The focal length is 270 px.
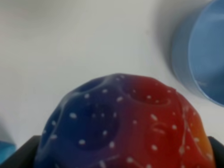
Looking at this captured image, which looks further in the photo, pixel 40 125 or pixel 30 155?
pixel 40 125

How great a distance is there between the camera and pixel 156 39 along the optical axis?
279mm

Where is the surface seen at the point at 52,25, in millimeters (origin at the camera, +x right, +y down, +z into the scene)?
(-55, -55, 256)

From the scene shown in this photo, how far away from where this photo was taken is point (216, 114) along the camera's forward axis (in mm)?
303

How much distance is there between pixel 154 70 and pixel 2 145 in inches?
6.40

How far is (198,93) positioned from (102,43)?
4.20 inches

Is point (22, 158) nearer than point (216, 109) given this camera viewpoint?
Yes

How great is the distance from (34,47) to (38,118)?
6.6 cm

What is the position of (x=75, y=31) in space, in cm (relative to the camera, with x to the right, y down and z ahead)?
(-3.5, -5.0, 26.0)

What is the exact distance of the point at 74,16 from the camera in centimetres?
25.9

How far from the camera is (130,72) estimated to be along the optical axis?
275 mm

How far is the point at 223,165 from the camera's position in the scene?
93 millimetres

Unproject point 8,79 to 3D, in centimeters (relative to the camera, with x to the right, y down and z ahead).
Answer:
(-9.4, -0.4, 24.9)

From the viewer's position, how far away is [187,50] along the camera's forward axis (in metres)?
0.237

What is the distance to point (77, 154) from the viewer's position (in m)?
0.078

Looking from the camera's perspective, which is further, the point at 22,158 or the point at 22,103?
the point at 22,103

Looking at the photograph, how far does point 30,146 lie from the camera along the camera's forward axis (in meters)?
0.102

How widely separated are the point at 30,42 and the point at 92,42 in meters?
0.058

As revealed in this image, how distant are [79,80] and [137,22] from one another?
0.082 meters

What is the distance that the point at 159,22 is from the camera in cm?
27.8

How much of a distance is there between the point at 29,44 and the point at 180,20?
0.151 m
